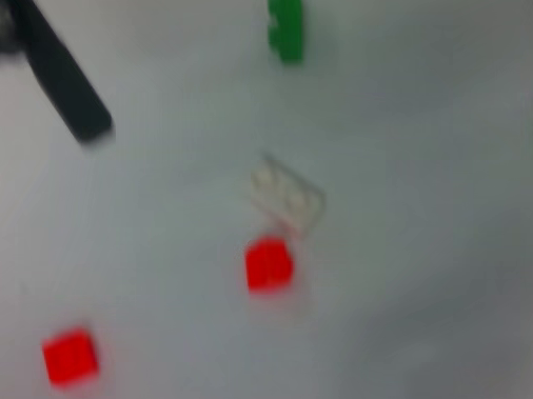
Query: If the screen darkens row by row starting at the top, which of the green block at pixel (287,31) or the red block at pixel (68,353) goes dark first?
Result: the green block
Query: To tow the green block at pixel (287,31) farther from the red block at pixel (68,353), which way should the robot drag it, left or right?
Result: right
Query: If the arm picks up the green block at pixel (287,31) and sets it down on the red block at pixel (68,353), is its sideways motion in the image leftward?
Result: yes
